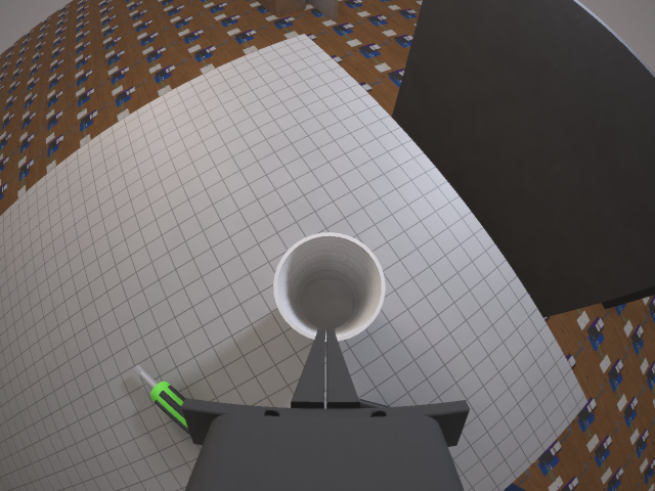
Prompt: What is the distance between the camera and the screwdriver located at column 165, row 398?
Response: 26.5 centimeters.

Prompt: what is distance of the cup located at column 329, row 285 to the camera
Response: 33.2 centimeters.

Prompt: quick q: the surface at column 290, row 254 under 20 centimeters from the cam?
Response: No.

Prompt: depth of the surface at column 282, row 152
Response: 39.0 centimeters.

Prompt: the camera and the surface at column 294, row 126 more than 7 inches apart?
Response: Yes.

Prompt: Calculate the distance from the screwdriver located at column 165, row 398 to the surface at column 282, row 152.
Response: 31.4 centimeters.

